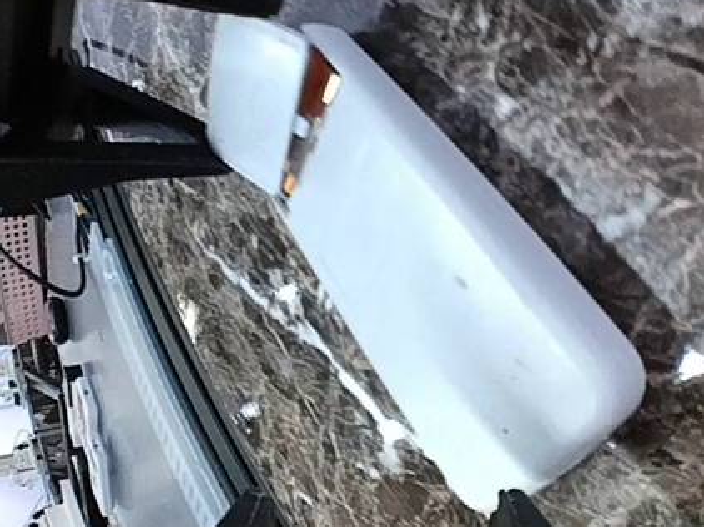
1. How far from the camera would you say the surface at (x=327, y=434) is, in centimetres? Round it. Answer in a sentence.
The estimated depth of the surface at (x=327, y=434) from the camera is 20 centimetres.
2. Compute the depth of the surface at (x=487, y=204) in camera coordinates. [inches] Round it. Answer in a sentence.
Along the camera's viewing axis, the surface at (x=487, y=204) is 4 inches out.
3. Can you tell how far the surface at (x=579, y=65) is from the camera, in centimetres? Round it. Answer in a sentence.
The camera is separated from the surface at (x=579, y=65) by 10 centimetres.
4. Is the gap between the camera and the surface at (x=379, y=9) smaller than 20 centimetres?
Yep
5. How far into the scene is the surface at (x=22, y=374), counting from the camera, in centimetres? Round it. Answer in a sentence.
Seen from the camera, the surface at (x=22, y=374) lies at a depth of 324 centimetres.
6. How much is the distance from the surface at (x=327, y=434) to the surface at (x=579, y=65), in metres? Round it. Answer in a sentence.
The straight-line distance between the surface at (x=327, y=434) and the surface at (x=579, y=65) is 0.15 metres.
